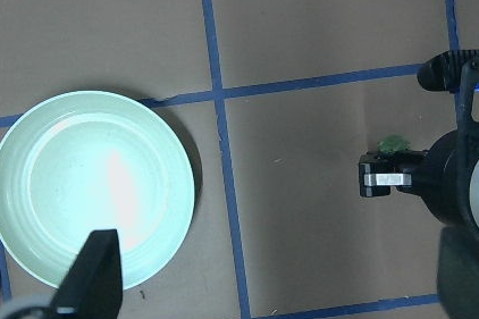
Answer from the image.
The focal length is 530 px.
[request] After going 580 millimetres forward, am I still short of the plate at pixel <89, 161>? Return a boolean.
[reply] false
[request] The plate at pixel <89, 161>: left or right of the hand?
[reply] The answer is left.
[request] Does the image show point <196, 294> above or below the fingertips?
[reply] Point <196, 294> appears below the fingertips in the image.
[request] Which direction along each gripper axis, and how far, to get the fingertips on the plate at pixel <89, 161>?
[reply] Move the gripper 168 millimetres left, 85 millimetres down and 348 millimetres forward.
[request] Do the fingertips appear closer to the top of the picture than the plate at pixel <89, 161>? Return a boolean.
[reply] False.
